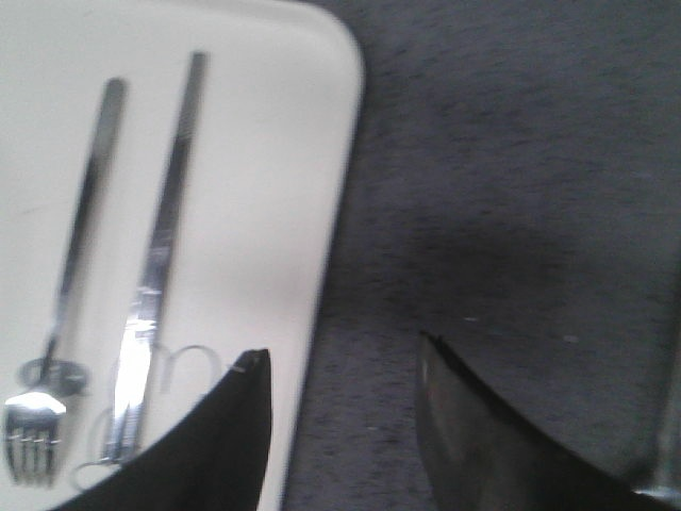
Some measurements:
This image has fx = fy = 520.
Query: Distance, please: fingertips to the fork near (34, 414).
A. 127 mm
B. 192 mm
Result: B
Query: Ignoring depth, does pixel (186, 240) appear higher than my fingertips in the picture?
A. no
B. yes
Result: B
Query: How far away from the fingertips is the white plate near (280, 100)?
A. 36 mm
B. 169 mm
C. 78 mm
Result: B
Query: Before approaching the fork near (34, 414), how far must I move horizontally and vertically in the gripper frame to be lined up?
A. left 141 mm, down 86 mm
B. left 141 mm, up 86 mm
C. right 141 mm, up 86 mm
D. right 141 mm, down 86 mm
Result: A
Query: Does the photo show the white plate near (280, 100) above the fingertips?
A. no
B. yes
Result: B
